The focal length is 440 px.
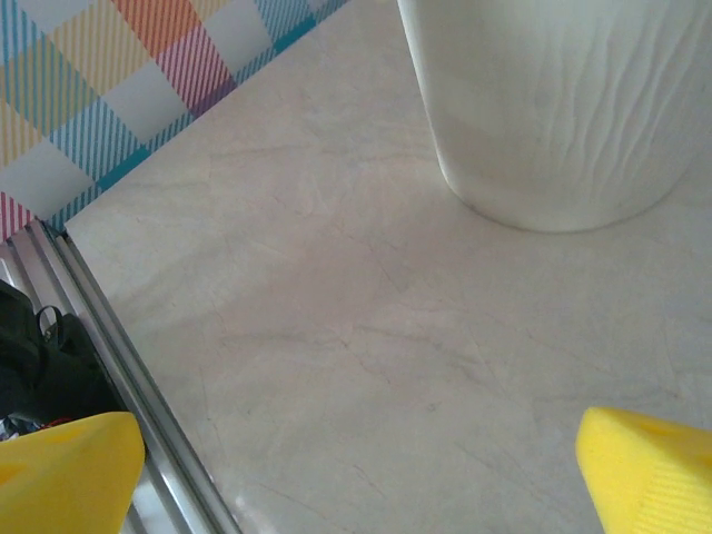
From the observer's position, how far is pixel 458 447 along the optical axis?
307 millimetres

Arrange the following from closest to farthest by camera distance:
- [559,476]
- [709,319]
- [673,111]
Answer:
[673,111] < [559,476] < [709,319]

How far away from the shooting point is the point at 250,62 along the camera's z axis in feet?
2.274

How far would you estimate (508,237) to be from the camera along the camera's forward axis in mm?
383

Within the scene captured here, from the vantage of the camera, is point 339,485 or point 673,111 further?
point 339,485

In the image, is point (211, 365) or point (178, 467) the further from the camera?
point (211, 365)

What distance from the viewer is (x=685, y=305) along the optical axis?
314 millimetres

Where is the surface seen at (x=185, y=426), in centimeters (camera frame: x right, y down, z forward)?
(-14.2, 13.6, 37.3)

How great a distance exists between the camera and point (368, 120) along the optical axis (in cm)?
51.6

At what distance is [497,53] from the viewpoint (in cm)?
24.3

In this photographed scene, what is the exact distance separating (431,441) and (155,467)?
9.09 inches

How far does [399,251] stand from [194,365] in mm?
218

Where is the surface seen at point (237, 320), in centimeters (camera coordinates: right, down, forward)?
(-10.8, 5.0, 41.8)

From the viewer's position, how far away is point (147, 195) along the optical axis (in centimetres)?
56.1

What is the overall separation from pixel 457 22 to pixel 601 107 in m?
0.095

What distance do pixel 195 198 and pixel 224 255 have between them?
10.8 centimetres

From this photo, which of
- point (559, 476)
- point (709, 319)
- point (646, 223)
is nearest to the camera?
point (559, 476)

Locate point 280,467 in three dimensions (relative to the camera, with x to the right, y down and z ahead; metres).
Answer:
(-0.054, 0.153, 0.334)

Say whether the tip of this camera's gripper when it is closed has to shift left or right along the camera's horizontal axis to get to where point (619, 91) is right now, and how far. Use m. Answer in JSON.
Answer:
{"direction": "right", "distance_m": 0.145}

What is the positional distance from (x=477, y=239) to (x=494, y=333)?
90mm

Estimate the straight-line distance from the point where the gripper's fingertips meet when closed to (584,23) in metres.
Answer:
0.219

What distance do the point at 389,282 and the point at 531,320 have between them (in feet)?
0.399

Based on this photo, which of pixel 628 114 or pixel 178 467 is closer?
pixel 628 114

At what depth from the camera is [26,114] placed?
1.755 ft

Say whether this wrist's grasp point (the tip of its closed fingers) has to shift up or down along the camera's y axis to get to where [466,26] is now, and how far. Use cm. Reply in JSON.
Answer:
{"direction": "up", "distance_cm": 17.0}

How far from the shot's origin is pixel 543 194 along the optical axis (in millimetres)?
330

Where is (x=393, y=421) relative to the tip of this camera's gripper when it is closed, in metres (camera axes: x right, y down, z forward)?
(0.031, 0.080, 0.236)
